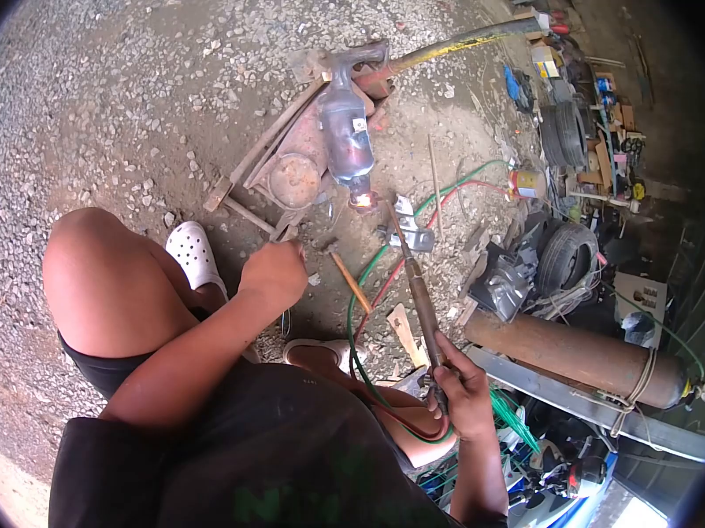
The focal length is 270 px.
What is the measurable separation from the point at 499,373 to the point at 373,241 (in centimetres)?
97.3

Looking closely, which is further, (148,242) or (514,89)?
(514,89)

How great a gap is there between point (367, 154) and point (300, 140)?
15.0cm

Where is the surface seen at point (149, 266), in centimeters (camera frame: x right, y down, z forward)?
(-22.9, 0.2, 24.3)

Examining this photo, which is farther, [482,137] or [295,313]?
[482,137]

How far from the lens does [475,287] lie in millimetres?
1166

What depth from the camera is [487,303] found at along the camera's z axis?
1131 mm

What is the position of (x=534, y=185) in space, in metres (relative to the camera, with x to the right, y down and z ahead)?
(1.079, -0.464, 1.284)

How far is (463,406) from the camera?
30.2 cm

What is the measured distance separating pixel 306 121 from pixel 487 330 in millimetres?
1215

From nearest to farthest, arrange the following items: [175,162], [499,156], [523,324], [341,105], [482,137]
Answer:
[341,105], [175,162], [523,324], [482,137], [499,156]

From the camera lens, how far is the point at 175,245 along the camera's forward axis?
53.8 cm

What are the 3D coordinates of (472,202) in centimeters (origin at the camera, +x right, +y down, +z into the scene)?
(59.4, -30.4, 121.8)

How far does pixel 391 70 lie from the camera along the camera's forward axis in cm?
54.6

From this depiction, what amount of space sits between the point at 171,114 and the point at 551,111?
2.634 metres

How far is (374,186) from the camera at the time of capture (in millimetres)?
877

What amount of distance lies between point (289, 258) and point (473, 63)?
1661 mm

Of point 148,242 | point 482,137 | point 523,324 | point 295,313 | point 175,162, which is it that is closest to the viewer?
point 148,242

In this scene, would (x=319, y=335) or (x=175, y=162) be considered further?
(x=319, y=335)

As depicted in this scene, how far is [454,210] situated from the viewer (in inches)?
44.88

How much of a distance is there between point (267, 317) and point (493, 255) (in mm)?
1219

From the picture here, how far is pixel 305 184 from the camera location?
55.1cm

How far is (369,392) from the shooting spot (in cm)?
60.0
